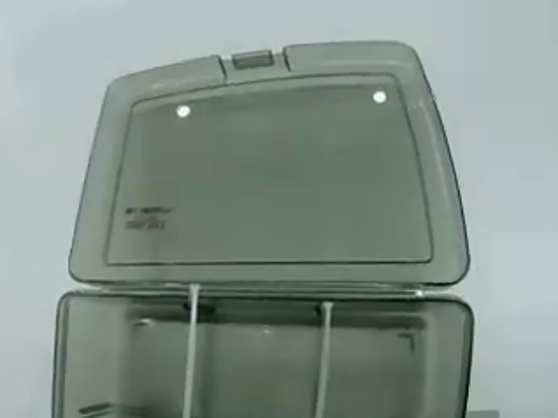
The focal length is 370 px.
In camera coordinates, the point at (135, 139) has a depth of 0.173 meters.
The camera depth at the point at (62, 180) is 0.208 meters.
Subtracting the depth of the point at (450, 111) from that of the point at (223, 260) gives -0.044 meters.
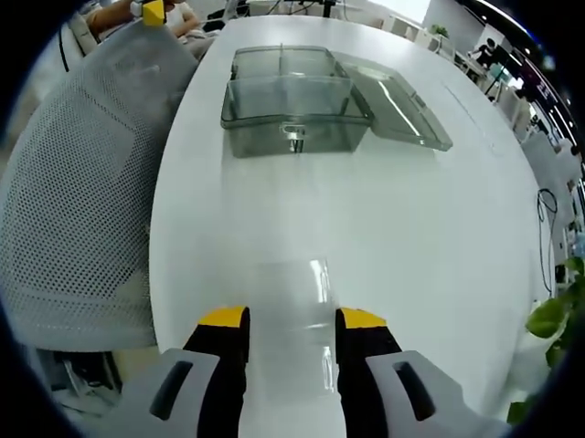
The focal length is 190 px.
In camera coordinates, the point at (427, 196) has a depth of 0.160 meters.
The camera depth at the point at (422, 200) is 0.158 meters.
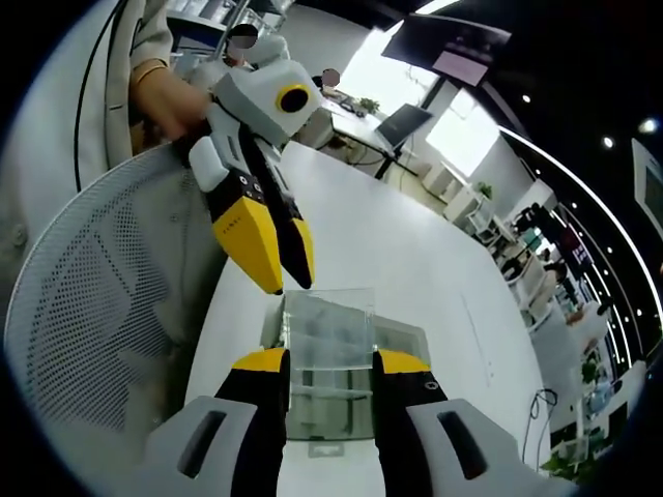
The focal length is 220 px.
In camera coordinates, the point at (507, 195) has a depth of 4.348 meters.
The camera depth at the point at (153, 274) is 0.170 meters.
